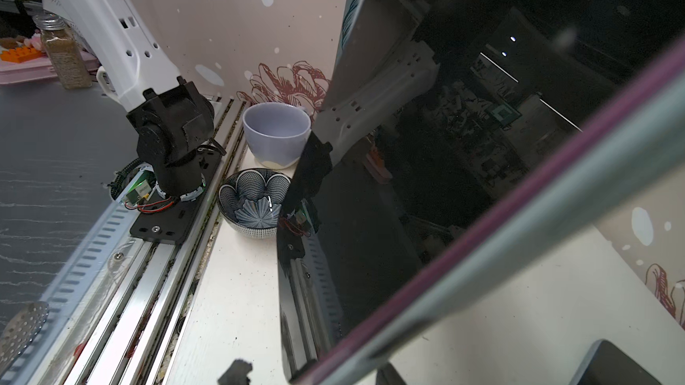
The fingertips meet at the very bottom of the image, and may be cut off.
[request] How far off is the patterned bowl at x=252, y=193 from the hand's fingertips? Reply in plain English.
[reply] The patterned bowl at x=252, y=193 sits 34.1 centimetres from the gripper's fingertips.
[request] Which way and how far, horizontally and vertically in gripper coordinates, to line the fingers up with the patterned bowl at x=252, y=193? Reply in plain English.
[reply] Aligning the claw with the patterned bowl at x=252, y=193 in the end effector's frame takes 8.9 centimetres to the left and 5.9 centimetres down.
